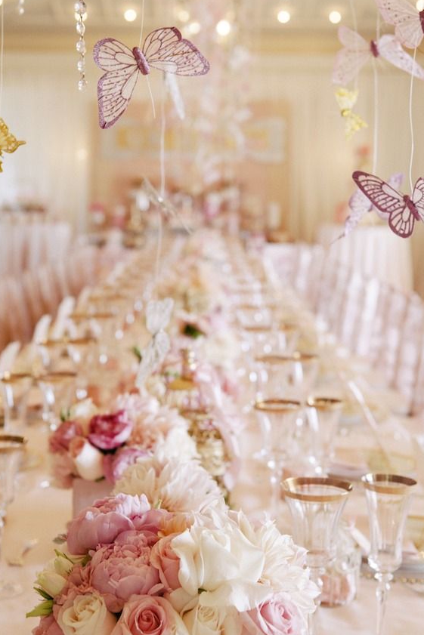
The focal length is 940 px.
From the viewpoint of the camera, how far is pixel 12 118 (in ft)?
42.4

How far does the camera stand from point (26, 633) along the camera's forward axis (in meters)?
1.34

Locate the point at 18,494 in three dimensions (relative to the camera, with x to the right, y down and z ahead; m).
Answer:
(-0.41, 0.37, 1.99)

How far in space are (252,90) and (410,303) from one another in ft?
27.1

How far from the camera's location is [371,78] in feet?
40.8

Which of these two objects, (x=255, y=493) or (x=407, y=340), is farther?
(x=407, y=340)

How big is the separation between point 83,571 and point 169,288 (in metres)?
3.03

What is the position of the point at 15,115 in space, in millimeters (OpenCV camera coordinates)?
(-2681, -2754, 12872)

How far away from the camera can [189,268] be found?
17.0 feet

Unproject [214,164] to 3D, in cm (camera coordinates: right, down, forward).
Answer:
(3, -177, 1097)

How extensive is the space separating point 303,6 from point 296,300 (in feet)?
23.0

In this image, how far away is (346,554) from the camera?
1.46 m

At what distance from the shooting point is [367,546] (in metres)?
1.61

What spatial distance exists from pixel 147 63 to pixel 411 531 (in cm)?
106

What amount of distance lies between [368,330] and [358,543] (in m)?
4.18

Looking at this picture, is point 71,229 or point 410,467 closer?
point 410,467

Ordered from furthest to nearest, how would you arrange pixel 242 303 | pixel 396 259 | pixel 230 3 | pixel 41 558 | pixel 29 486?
pixel 396 259 > pixel 230 3 > pixel 242 303 > pixel 29 486 > pixel 41 558

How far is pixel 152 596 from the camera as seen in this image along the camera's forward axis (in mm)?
919

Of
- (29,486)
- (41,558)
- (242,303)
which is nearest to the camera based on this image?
(41,558)

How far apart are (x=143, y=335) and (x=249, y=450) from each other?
1.61 m

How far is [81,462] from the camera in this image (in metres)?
1.54

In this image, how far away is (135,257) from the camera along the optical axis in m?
7.81

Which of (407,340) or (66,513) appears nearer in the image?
(66,513)
